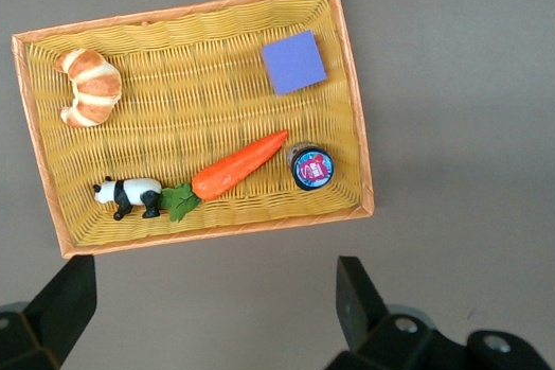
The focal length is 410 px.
the basket breadth ... 27.9 cm
the basket major axis length ... 39.6 cm
distance between the basket at (199, 99) and the croissant at (95, 78) ... 13.3 cm
the croissant z-depth ... 49.9 cm
